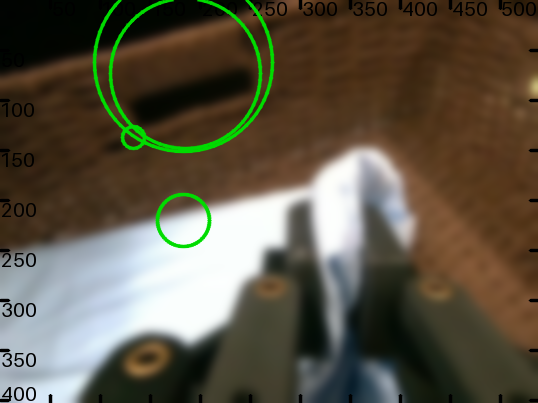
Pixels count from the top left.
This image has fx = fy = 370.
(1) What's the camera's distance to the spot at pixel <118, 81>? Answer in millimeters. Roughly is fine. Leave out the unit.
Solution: 205
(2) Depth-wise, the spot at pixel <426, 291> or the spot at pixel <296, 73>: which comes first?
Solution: spot at pixel <426, 291>
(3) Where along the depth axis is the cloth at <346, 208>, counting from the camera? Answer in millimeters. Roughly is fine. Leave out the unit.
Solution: 87
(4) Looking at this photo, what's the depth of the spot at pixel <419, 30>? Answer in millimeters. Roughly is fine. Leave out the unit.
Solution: 248
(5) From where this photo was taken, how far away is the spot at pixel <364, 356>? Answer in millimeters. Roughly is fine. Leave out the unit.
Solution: 79
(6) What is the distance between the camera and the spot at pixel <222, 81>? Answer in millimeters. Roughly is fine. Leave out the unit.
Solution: 241
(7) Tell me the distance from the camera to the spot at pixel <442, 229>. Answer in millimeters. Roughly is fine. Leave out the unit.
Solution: 233
